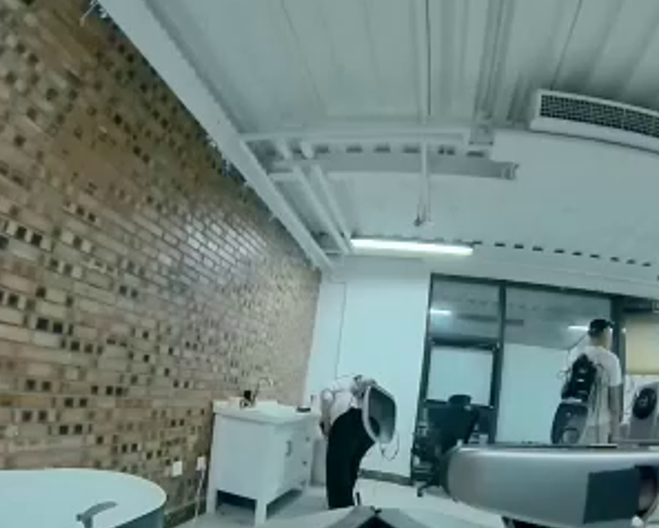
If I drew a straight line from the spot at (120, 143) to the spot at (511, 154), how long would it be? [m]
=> Best guess: 2.12 m.
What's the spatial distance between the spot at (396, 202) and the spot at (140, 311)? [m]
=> Somewhere around 2.51 m.
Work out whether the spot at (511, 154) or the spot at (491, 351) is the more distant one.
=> I think the spot at (491, 351).
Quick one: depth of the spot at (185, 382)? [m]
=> The camera is 1.93 m from the spot at (185, 382).
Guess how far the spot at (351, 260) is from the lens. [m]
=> About 4.28 m.
